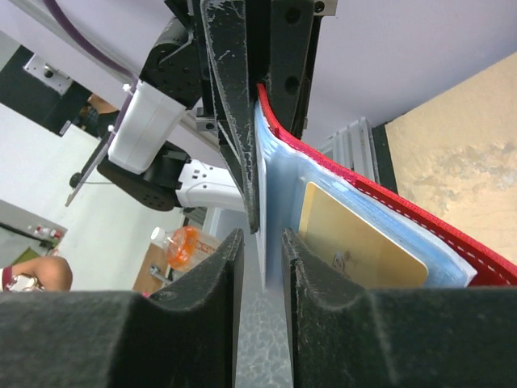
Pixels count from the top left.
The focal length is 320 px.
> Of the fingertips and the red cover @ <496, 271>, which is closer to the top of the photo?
The fingertips.
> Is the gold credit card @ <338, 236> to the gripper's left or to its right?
Right.
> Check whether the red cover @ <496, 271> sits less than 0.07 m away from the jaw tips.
No.
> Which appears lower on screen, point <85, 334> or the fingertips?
Point <85, 334>.
